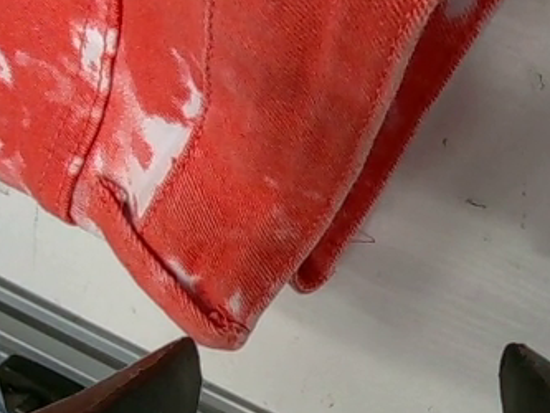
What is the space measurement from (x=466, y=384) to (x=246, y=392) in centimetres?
9.6

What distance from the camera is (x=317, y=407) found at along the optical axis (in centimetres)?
24.3

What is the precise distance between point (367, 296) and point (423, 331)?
2.1cm

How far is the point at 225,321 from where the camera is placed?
169 mm

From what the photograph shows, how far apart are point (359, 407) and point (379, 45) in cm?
16.4

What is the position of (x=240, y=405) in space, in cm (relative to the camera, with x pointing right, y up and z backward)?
(-1.5, -8.3, -26.9)

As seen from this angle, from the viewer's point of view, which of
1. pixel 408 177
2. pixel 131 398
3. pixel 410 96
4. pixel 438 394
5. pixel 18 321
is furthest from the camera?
pixel 18 321

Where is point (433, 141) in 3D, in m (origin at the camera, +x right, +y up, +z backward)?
(0.040, 0.017, -0.163)

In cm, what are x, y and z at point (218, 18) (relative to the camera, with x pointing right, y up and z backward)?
(-1.0, 3.4, -12.6)

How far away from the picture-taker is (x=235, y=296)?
0.165 metres

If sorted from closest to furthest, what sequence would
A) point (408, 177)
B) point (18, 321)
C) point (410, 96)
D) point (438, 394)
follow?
point (410, 96) < point (408, 177) < point (438, 394) < point (18, 321)

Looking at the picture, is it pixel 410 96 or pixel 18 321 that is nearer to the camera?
pixel 410 96

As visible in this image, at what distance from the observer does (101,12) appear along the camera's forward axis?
167 millimetres

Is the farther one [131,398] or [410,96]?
[410,96]

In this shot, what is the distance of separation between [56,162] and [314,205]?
0.266 feet

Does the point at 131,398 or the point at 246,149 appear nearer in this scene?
the point at 131,398

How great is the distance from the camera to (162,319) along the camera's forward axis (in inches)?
10.21

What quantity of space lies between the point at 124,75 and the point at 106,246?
9.6 cm

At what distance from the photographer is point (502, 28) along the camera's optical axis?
0.141m

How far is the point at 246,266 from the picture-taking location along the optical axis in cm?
16.0

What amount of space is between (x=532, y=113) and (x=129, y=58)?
97 millimetres

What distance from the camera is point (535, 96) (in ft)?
0.474

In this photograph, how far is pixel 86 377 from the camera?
12.40 inches
